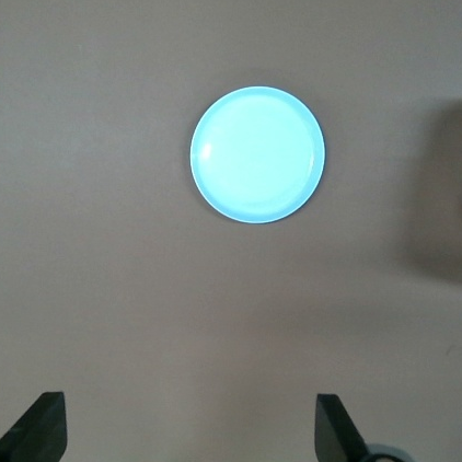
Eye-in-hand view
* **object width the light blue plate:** 0.185 m
